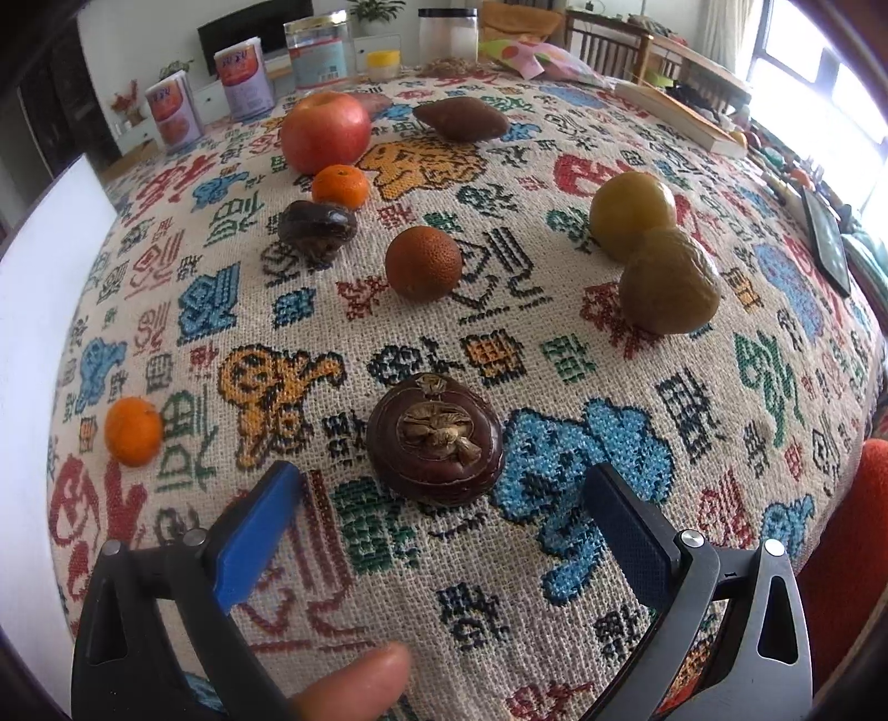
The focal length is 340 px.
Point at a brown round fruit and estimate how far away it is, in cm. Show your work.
Location: (423, 261)
Opposite edges: (385, 263), (462, 263)
Apparent span = 462 - 385 = 77 px
Actual span ≈ 3.0 cm
Distance = focal length × actual span / apparent span = 340 × 3.0 / 77 = 13.2 cm
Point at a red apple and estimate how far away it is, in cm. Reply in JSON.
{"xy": [325, 131], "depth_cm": 17.2}
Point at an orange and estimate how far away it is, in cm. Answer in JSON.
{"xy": [337, 183], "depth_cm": 16.3}
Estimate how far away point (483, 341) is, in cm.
13.5
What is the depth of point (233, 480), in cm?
10.9
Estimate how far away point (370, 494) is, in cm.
10.7
